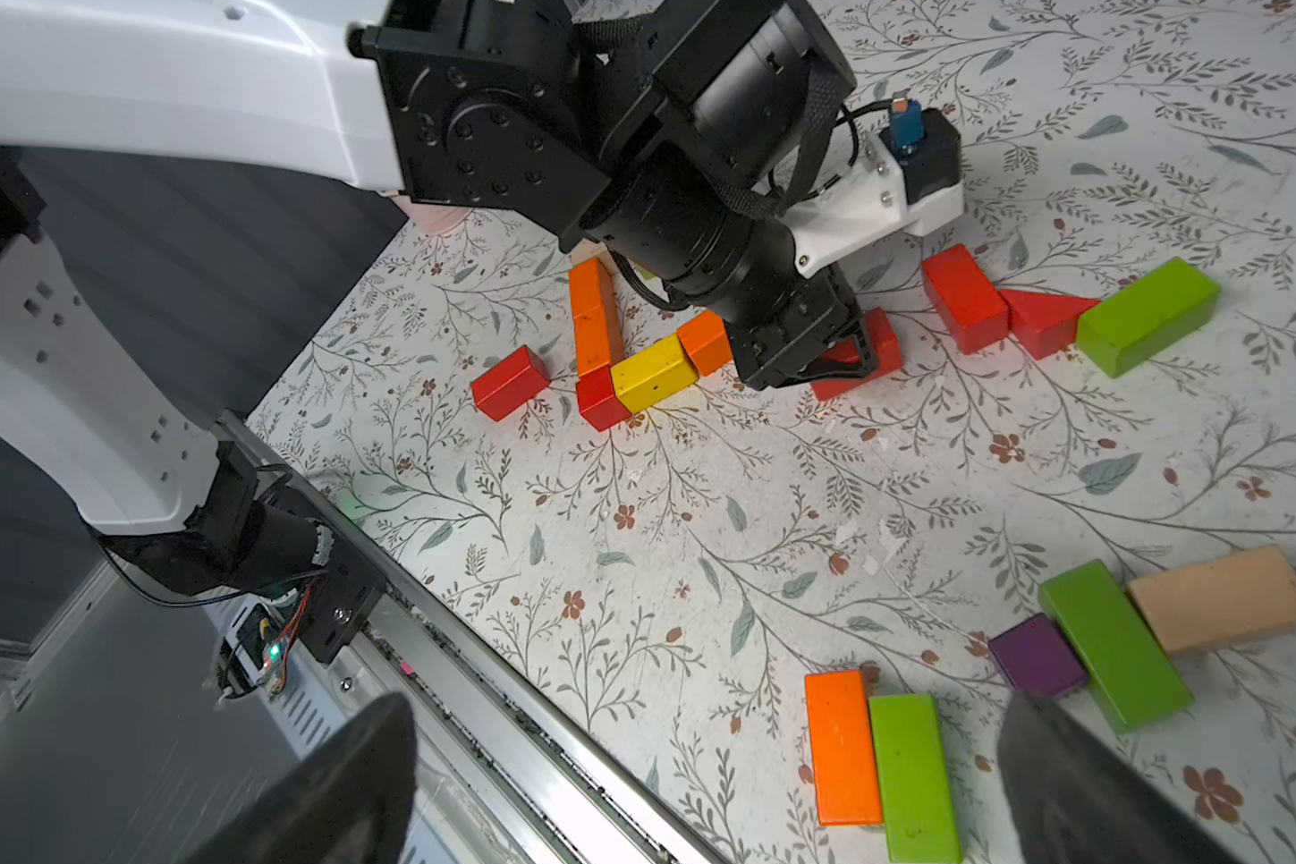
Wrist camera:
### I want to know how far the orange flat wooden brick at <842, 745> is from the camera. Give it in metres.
The camera is 0.285 metres from the orange flat wooden brick at <842, 745>.

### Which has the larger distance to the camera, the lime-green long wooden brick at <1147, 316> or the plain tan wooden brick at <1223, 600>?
I'd go with the lime-green long wooden brick.

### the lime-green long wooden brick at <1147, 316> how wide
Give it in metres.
It's about 0.036 metres across.

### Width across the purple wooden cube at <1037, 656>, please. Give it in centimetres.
Something like 3.2 centimetres.

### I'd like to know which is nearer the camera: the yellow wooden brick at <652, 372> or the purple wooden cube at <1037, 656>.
The purple wooden cube is in front.

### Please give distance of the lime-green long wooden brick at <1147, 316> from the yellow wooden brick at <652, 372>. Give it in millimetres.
Somewhere around 306 millimetres.

